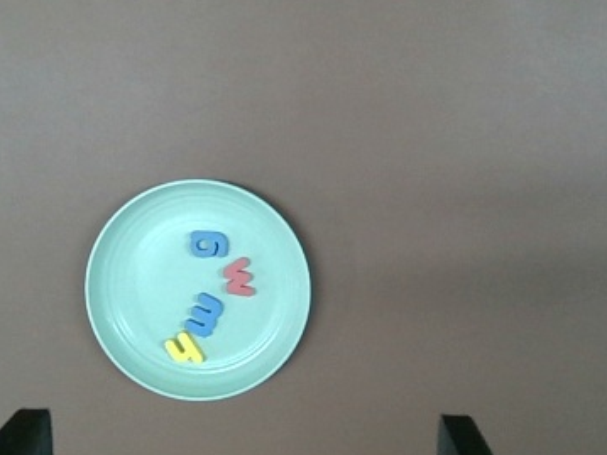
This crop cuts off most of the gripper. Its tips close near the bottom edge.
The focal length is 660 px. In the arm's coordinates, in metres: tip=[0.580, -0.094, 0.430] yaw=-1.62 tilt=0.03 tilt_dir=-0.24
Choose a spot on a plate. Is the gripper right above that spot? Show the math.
Plate: at (198, 286)
Spot straight below the gripper: (274, 242)
Gap right in the picture: about -0.070 m
Gap up in the picture: about -0.040 m
Picture right, in the arm's axes = (cos(yaw), sin(yaw)) = (cos(-1.62), sin(-1.62)) = (-0.049, -0.999)
Picture up, in the arm's axes = (-sin(yaw), cos(yaw)) = (0.999, -0.049)
Move = gap right * picture right + gap up * picture up = -0.070 * (-0.049, -0.999) + (-0.040) * (0.999, -0.049) = (-0.037, 0.072) m
Goal = tip + move = (0.580, -0.094) + (-0.037, 0.072) = (0.543, -0.022) m
Length of the move = sqrt((-0.037)^2 + 0.072^2) = 0.081 m
Lined up (within 0.02 m)? 0.081 >= 0.02, so no
